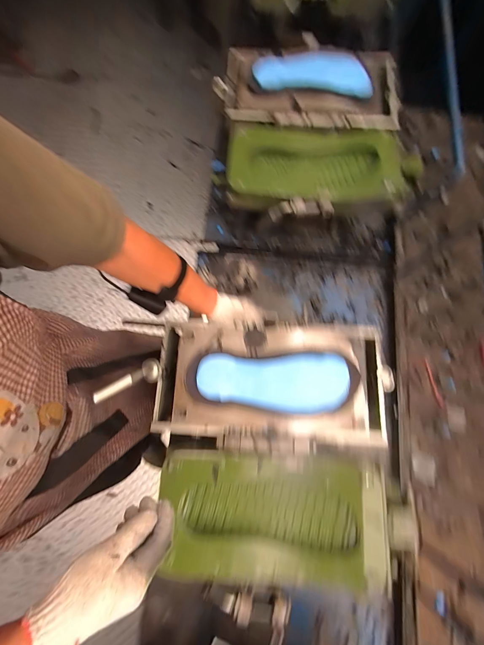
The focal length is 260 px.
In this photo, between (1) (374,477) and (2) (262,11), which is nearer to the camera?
(1) (374,477)

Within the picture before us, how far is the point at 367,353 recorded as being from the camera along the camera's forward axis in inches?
18.61

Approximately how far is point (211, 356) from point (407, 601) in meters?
0.63

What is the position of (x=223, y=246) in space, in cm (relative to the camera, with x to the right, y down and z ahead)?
(-4.9, -20.0, 68.2)

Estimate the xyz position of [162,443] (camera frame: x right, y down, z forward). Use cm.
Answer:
(-39.1, 59.3, 127.0)

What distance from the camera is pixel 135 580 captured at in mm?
266

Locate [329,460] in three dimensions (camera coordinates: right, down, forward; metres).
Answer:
(0.144, 0.228, 0.428)

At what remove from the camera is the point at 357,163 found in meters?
0.57

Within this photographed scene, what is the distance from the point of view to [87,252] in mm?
296

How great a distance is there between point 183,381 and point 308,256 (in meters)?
0.45

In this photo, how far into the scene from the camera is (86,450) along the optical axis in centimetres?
38.2

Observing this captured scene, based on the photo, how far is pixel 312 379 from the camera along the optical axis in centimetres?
42.6

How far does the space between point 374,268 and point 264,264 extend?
28.7 cm

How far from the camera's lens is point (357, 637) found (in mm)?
517

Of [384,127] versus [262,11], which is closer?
[384,127]

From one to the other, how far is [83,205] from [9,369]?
17.8 cm

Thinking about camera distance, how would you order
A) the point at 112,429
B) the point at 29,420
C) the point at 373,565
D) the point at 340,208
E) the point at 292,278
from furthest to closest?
the point at 292,278
the point at 340,208
the point at 112,429
the point at 373,565
the point at 29,420

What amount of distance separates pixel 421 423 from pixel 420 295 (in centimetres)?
35.1

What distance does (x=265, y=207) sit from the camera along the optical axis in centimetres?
54.2

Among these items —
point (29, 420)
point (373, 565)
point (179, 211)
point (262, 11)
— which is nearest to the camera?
point (29, 420)

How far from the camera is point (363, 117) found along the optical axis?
22.59 inches

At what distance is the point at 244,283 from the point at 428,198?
60.9 cm

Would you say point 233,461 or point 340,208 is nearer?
point 233,461
